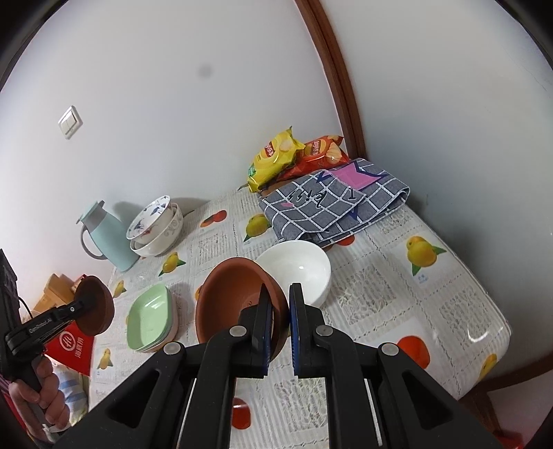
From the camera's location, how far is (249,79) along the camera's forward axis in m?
0.48

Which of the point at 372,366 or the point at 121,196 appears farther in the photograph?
the point at 121,196

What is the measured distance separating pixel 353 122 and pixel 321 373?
2.293 feet

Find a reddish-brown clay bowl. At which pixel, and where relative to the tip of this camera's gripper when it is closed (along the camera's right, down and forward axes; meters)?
(234, 301), offset (-0.031, 0.006, 0.000)

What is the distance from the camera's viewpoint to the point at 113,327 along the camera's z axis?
15.84 inches

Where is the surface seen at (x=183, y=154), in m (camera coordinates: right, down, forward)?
(-0.297, -0.244, 0.563)

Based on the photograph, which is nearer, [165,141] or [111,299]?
[111,299]

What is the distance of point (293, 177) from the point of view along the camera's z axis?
544mm

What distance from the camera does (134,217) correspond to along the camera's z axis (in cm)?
62.2

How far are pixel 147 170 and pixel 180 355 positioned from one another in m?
0.67

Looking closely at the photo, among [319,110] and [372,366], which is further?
[319,110]

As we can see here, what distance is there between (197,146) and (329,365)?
0.65 meters

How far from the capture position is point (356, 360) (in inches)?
2.41

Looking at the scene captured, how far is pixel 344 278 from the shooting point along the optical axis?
1.039ft

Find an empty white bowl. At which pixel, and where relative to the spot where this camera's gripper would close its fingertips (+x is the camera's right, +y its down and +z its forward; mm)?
(297,272), offset (25, 21, 200)

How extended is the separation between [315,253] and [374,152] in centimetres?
48.4

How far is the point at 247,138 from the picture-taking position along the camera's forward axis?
1.933 feet

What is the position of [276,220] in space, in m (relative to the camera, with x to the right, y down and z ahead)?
(-0.008, -0.027, 0.392)

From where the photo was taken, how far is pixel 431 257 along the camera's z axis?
26.9 cm
